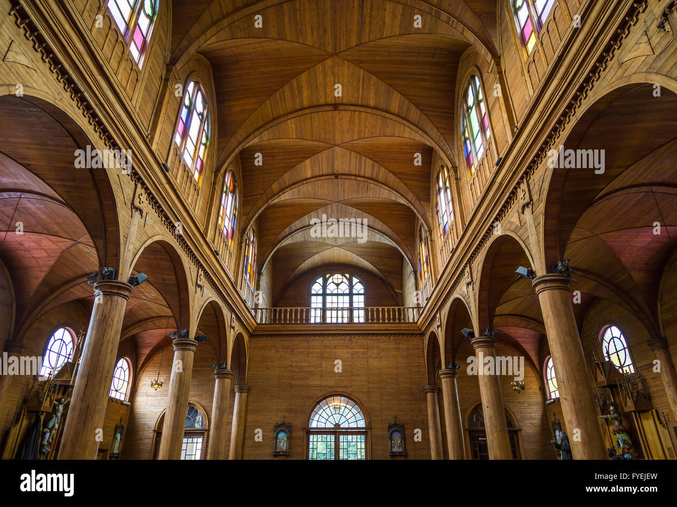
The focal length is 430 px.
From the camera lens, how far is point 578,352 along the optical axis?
6.76 metres

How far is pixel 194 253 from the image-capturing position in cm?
1154

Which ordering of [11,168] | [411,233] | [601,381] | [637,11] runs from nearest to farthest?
[637,11] → [11,168] → [601,381] → [411,233]

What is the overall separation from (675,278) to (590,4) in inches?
390

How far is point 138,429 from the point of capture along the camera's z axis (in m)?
19.4

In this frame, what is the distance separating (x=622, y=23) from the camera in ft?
17.9

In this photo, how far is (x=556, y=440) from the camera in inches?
567

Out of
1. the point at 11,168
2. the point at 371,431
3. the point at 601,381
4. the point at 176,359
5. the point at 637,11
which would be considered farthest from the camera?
the point at 371,431

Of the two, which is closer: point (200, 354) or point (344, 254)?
point (200, 354)

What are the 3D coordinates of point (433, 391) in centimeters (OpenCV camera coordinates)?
(387, 564, 1751)

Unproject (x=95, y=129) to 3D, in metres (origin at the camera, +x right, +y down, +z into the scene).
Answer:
(-4.01, -2.06, 7.07)

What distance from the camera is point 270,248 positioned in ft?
68.6

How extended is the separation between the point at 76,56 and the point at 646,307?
15.4 metres

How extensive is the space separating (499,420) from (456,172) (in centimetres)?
732

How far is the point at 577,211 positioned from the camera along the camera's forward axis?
7.72 meters

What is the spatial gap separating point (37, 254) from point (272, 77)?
877 centimetres

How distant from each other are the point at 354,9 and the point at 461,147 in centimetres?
499

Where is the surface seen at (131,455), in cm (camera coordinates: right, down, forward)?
(-914, 894, 1888)

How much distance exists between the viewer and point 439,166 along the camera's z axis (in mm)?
16185

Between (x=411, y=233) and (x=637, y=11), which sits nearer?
(x=637, y=11)

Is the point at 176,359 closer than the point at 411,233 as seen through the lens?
Yes

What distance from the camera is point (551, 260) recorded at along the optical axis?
7.49 meters

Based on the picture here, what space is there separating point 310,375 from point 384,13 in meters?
13.9
